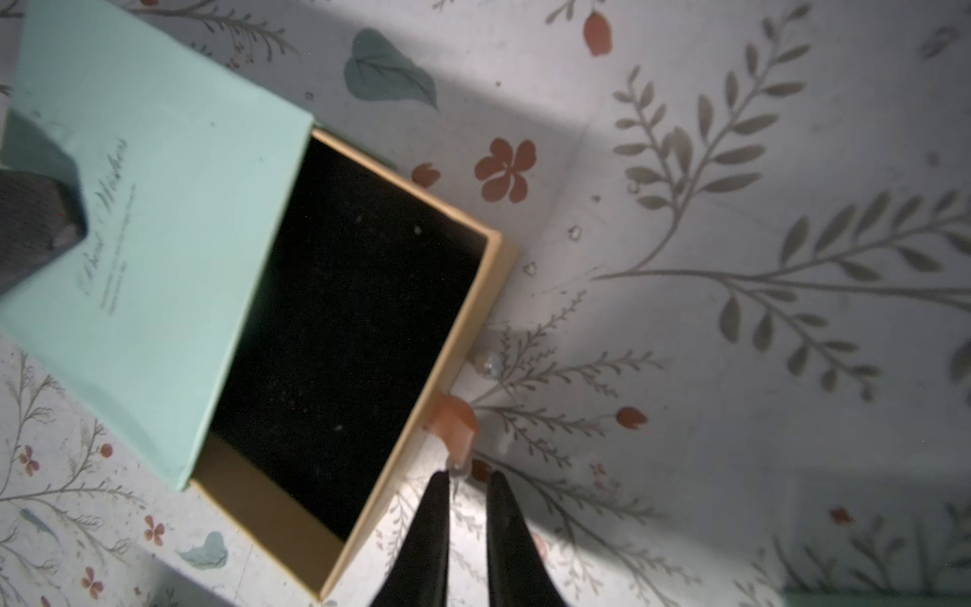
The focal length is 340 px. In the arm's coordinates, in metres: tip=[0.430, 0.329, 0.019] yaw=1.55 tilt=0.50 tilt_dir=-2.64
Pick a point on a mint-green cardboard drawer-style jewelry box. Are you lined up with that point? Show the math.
Mint-green cardboard drawer-style jewelry box: at (180, 150)
Going straight down, the gripper lands at: (478, 480)
Gap right in the picture ≈ -0.060 m
Gap up in the picture ≈ 0.082 m
Picture right, in the arm's axes = (cos(yaw), sin(yaw)) = (cos(1.55), sin(1.55)) = (0.021, 1.000)
Picture up, in the arm's axes = (-sin(yaw), cos(yaw)) = (-1.000, 0.021)
Move = gap right × picture right + gap up × picture up = -0.060 × (0.021, 1.000) + 0.082 × (-1.000, 0.021) = (-0.083, -0.058) m
New position = tip + move = (0.430, 0.329) + (-0.083, -0.058) = (0.347, 0.271) m
Distance to move = √((-0.083)² + (-0.058)²) = 0.101 m
Lined up (within 0.02 m)? 0.101 ≥ 0.02, so no
